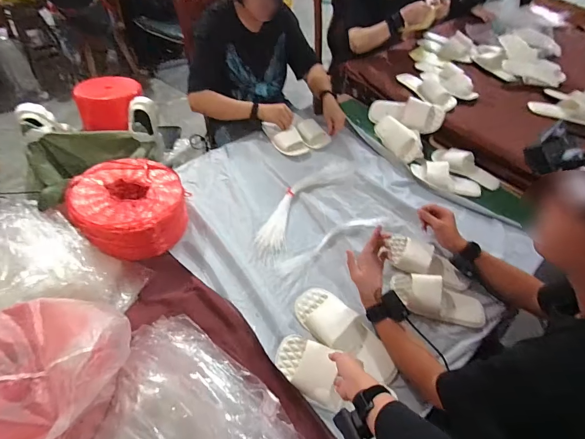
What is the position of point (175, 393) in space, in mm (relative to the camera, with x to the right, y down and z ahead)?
(-225, 335, 647)

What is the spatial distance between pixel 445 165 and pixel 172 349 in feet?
2.978

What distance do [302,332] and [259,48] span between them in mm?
1013

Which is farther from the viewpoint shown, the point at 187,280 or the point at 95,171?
the point at 95,171

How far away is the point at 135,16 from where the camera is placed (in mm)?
2088

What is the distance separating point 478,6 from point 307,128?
4.064 ft

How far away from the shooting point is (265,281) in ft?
2.783

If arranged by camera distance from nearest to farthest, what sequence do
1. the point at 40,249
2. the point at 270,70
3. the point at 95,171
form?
the point at 40,249 < the point at 95,171 < the point at 270,70

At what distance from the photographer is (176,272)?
0.834 meters

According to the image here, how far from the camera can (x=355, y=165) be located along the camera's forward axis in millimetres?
1096

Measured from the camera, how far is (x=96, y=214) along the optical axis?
81.0 cm

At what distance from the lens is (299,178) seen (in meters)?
1.047

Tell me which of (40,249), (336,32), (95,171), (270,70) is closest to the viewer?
(40,249)

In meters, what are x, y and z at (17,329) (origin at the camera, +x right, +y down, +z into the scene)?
(-0.497, 0.199, 0.607)

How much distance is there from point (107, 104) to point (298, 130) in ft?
2.426

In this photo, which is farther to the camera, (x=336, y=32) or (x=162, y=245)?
(x=336, y=32)

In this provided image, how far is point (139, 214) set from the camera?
2.765ft

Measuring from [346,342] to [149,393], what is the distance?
40.9cm

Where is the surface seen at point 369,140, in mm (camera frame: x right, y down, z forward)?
(265, -274, 1162)

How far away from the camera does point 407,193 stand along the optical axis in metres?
1.051

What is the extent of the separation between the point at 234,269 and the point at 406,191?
58.2cm

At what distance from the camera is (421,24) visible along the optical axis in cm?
130.4
